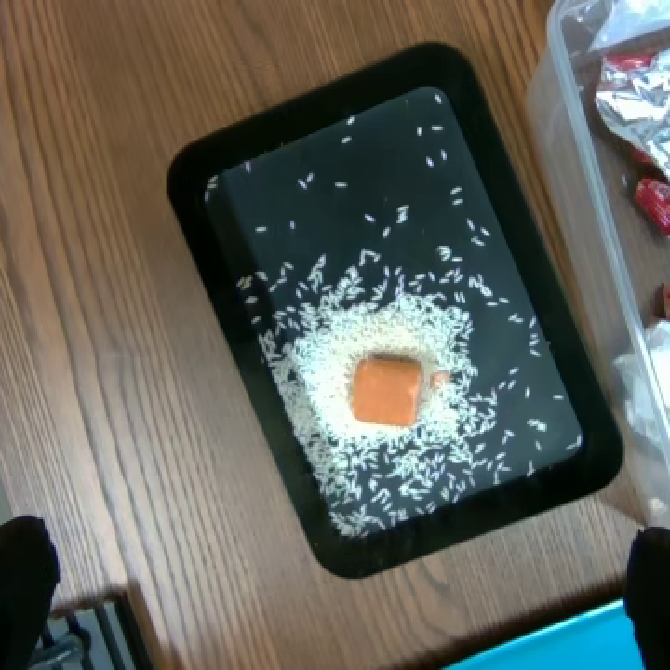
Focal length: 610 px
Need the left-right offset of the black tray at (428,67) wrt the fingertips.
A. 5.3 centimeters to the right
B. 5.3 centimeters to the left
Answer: A
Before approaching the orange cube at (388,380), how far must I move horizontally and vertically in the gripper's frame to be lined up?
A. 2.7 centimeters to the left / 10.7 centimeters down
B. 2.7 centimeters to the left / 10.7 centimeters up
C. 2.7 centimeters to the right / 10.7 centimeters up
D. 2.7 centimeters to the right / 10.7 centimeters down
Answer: D
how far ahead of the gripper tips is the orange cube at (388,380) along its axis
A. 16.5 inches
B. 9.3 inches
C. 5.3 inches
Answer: B
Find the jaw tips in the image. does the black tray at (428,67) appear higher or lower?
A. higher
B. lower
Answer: A
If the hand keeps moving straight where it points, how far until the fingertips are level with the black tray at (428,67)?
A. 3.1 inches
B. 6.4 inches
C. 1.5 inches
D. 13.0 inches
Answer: D
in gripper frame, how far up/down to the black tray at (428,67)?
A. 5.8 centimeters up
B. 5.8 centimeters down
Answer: A
